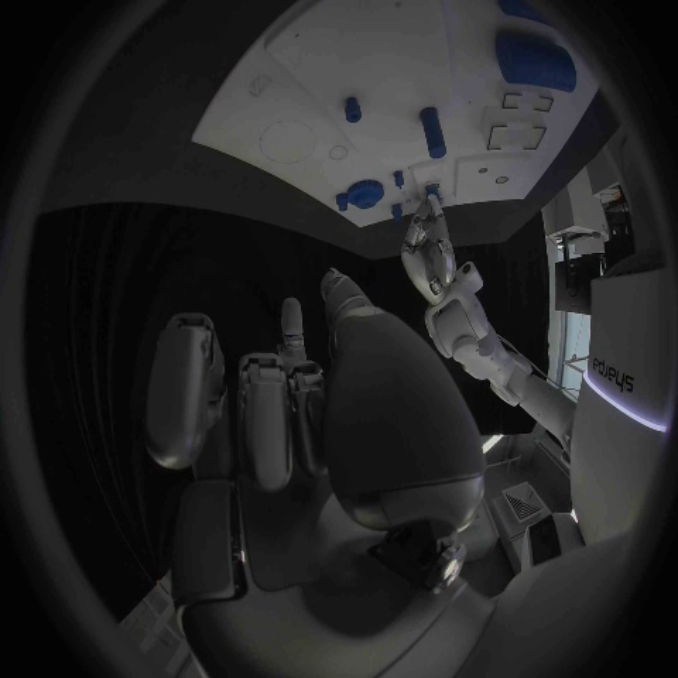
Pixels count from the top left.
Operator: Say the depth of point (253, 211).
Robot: It's 29.9 cm away.
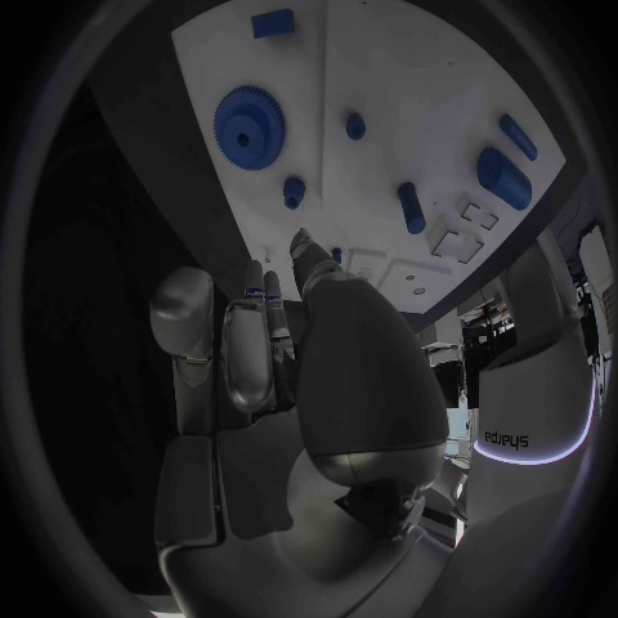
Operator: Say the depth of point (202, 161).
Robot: It's 14.1 cm away.
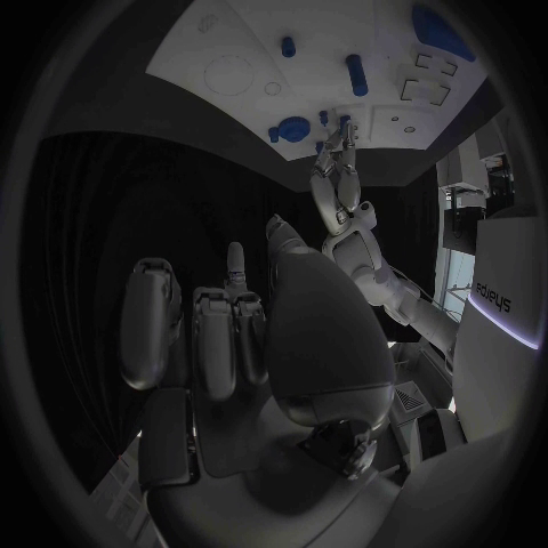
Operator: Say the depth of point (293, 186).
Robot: It's 70.3 cm away.
